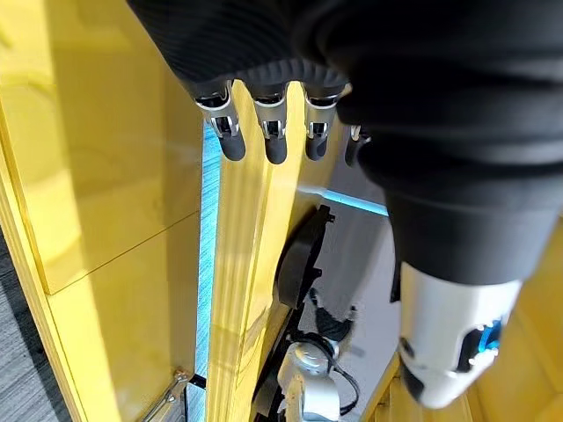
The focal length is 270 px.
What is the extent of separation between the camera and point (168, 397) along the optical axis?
81.2cm

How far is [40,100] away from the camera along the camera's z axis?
32.3cm

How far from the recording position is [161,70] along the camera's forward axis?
0.485 m

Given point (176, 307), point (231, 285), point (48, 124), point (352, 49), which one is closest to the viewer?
point (352, 49)

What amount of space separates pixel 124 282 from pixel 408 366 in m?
0.588

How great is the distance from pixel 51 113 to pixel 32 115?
2.3 cm

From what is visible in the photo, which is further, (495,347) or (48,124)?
(48,124)

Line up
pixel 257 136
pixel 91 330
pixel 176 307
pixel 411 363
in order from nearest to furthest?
pixel 411 363
pixel 257 136
pixel 91 330
pixel 176 307

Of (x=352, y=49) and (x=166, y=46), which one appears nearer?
(x=352, y=49)

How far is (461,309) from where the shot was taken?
61mm

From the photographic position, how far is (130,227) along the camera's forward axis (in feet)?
1.695

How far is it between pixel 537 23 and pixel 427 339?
64mm

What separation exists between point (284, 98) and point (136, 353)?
2.324 ft

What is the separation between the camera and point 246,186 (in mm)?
234

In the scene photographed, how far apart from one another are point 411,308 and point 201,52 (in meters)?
0.090

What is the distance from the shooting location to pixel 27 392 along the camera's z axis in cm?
57.1

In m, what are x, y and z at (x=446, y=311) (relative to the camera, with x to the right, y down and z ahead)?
(0.036, 0.019, 0.062)

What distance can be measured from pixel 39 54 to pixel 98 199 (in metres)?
0.200

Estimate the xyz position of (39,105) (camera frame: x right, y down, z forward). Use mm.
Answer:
(-292, -142, 323)

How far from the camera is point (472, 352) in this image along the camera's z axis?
65 millimetres

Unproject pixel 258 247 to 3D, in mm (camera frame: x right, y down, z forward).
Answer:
(-29, 20, 267)

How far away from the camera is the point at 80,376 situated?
19.57 inches

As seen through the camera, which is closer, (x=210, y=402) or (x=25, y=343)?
(x=210, y=402)
